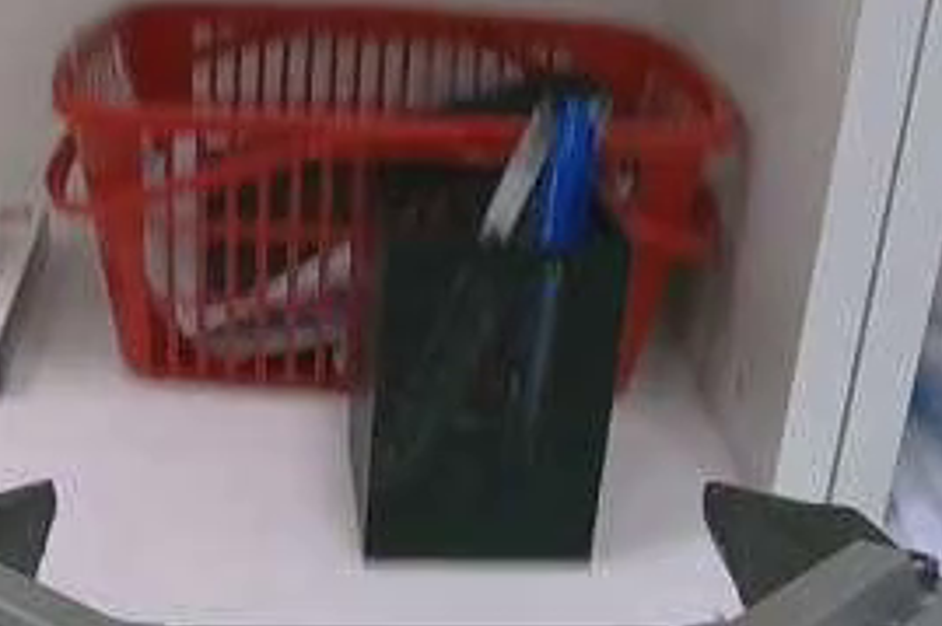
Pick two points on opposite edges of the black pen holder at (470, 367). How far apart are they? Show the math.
True size: about 7.4 cm
Endpoints: (365, 359), (613, 378)
Size in pixels = sqrt((613 - 365)^2 + (378 - 359)^2) = 249 px
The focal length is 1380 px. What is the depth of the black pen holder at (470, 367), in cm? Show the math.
Distance = focal length * true size / size in pixels = 1380 * 7.4 / 249 = 41.0 cm
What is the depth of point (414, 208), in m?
0.432
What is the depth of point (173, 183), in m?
0.471
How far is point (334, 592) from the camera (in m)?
0.411
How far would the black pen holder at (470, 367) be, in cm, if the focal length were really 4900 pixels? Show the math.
Distance = focal length * true size / size in pixels = 4900 * 7.4 / 249 = 145.6 cm
